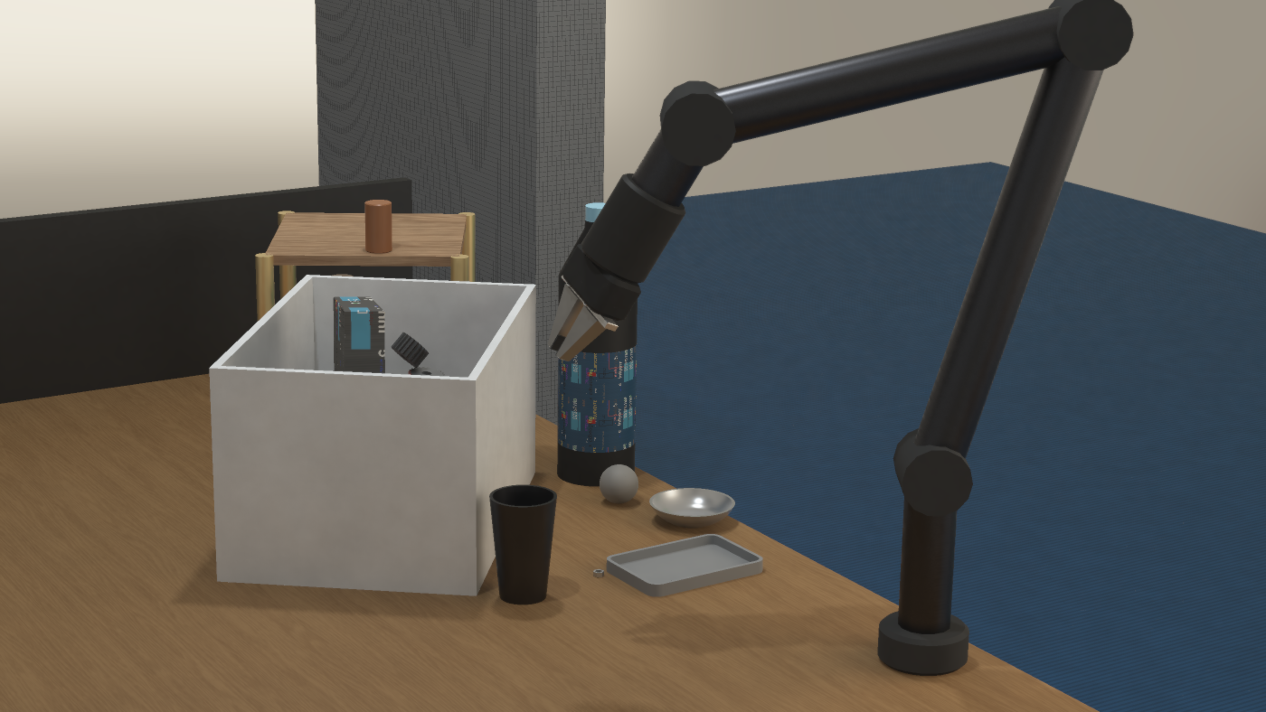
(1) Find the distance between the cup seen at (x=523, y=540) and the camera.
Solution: 2.19 m.
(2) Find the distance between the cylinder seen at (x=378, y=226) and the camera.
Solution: 2.61 m.
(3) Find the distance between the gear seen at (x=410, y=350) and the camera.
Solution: 2.46 m.
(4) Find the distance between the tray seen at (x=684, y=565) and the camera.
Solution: 2.32 m.
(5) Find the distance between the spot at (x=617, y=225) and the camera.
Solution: 1.96 m.
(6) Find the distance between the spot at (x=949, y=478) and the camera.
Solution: 2.02 m.
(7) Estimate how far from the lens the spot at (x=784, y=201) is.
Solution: 7.90 m.
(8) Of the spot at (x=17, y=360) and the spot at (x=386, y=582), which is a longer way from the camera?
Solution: The spot at (x=17, y=360).
